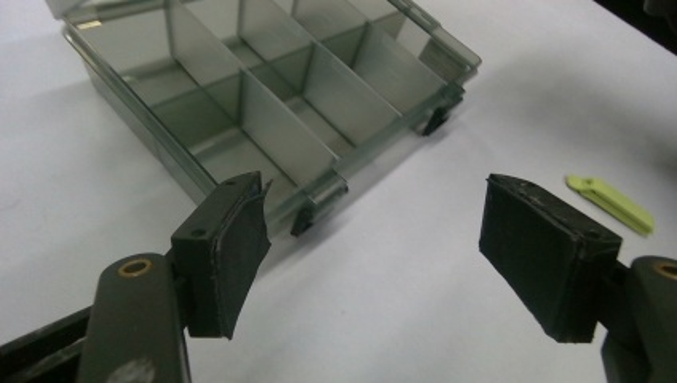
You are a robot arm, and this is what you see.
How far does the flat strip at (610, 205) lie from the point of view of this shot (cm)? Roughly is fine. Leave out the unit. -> 25
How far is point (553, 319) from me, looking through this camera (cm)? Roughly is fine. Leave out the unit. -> 7
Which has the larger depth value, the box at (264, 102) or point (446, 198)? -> point (446, 198)
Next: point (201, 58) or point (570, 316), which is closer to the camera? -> point (570, 316)
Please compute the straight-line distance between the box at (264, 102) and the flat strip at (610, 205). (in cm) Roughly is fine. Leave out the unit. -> 25
